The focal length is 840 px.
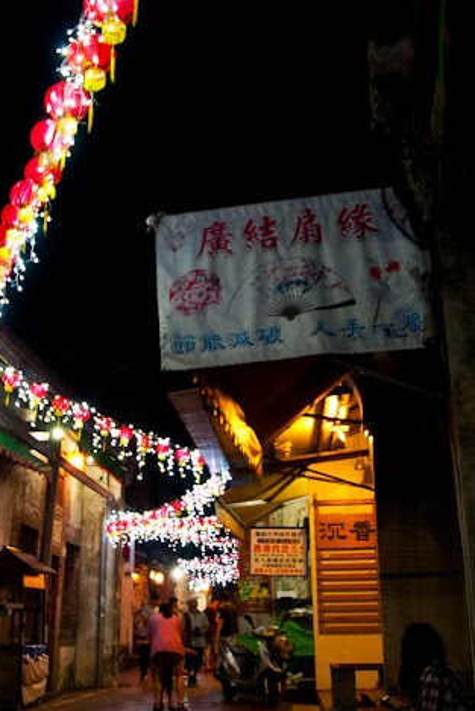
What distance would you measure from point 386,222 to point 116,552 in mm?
17508

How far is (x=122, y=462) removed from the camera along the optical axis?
23.5m

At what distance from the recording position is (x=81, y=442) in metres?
19.1

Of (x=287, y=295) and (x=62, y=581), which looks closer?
(x=287, y=295)

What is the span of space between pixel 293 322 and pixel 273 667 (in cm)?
977

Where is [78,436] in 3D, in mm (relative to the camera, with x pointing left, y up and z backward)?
(3527, -1773, -18586)

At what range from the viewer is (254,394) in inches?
347

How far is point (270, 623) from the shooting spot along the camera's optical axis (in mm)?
23859

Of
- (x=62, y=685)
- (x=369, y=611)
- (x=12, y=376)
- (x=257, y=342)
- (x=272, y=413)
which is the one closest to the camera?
(x=257, y=342)

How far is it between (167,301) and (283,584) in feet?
62.8

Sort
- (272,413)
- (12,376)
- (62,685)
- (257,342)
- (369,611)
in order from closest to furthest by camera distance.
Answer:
(257,342) → (272,413) → (369,611) → (12,376) → (62,685)

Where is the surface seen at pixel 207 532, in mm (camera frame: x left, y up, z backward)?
(1149, -6521, -31766)

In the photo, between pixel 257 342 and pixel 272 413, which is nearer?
pixel 257 342

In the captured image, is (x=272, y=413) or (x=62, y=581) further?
(x=62, y=581)

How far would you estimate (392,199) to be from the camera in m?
7.00

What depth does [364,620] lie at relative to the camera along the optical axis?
11487 mm

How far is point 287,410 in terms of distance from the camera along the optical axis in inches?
368

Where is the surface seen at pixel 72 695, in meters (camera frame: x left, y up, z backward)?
(3.19, -6.48, -16.56)

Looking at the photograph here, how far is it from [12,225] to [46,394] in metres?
7.49

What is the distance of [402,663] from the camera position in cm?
556

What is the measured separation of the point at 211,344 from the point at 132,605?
23.5m

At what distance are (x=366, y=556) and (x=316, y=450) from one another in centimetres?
157

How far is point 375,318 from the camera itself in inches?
262
